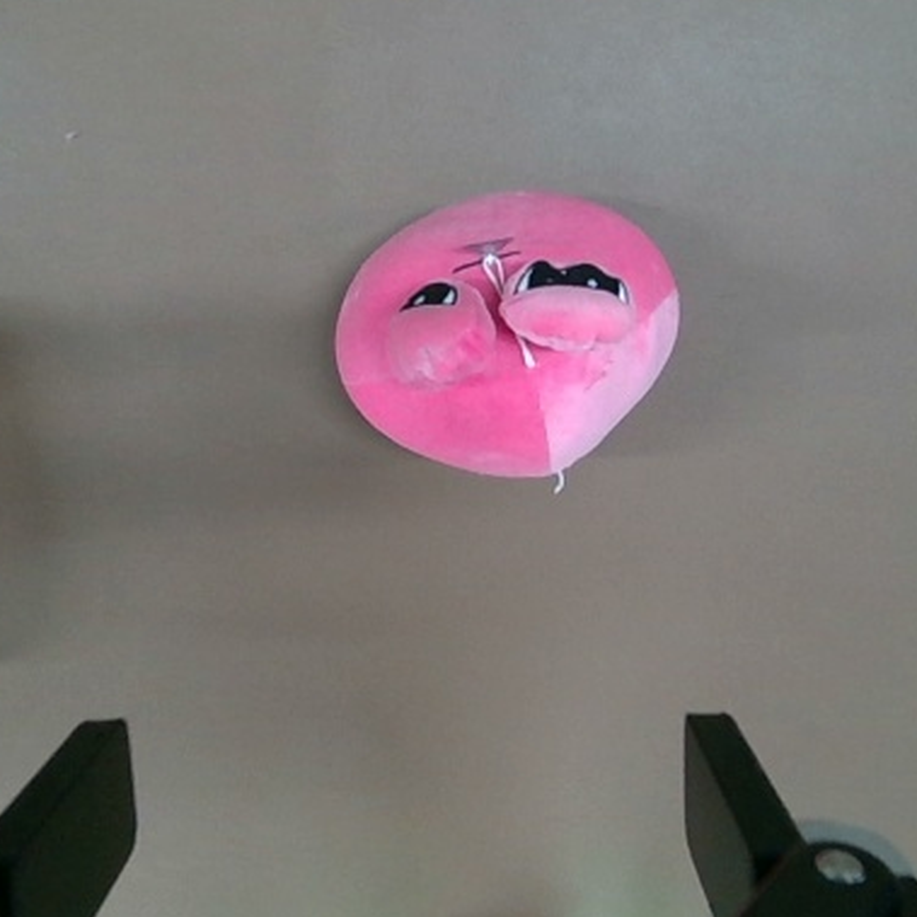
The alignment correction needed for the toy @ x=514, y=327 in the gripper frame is 3.1 centimetres right and 5.9 centimetres up.
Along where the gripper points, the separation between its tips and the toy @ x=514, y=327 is 25.7 centimetres.
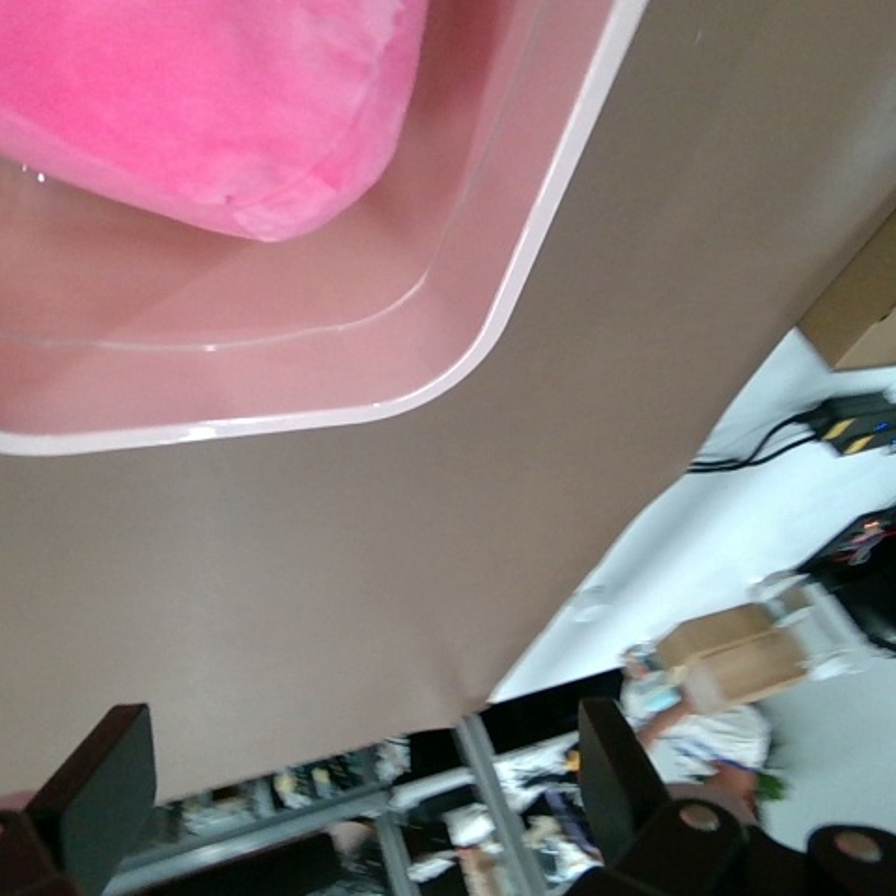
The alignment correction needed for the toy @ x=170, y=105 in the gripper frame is 8.0 centimetres left and 17.7 centimetres up.
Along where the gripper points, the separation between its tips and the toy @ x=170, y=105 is 12.9 centimetres.
